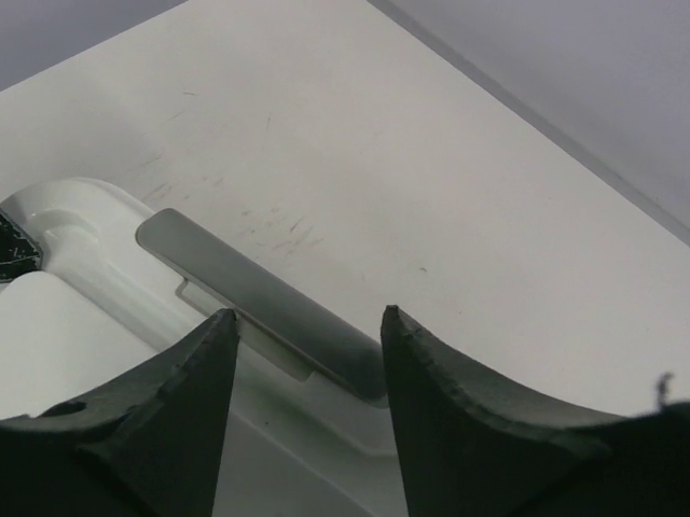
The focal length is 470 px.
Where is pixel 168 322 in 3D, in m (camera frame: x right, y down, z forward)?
(-0.059, 0.021, 0.148)

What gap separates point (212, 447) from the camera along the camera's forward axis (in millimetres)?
104

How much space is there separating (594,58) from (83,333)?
1.294ft

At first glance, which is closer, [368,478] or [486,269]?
[368,478]

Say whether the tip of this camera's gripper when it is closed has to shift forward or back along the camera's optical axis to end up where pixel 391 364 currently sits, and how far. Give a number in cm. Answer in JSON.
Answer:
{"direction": "back", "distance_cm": 2.5}

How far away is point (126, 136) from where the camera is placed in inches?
14.22

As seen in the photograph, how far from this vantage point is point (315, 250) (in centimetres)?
33.4

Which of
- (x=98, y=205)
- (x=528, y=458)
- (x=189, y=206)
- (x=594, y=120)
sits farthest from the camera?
(x=594, y=120)

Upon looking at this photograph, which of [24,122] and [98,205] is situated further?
[24,122]

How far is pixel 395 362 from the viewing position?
0.119 meters

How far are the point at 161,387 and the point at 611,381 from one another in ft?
1.049

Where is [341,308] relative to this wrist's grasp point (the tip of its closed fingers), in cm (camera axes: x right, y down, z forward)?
(1.1, 1.6, 16.8)

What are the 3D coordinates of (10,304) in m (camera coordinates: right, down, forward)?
(-0.109, 0.015, 0.141)

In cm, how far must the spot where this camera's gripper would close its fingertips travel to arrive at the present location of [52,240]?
9.3

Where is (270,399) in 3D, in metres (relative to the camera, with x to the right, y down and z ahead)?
(-0.024, 0.044, 0.142)

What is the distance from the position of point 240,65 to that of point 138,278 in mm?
313

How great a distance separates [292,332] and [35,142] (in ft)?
1.083

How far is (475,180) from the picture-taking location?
377mm

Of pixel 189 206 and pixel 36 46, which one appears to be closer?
pixel 189 206

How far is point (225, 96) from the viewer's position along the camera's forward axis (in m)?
0.389

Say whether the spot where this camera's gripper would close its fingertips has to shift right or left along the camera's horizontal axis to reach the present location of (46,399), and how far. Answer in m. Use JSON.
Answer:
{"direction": "left", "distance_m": 0.074}

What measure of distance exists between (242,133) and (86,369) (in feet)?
0.898

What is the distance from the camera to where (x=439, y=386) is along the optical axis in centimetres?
8.5

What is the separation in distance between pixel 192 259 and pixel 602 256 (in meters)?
0.319

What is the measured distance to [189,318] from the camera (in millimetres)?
147

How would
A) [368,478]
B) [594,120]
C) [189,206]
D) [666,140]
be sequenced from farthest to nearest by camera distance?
[594,120]
[666,140]
[189,206]
[368,478]

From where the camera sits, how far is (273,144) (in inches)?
14.61
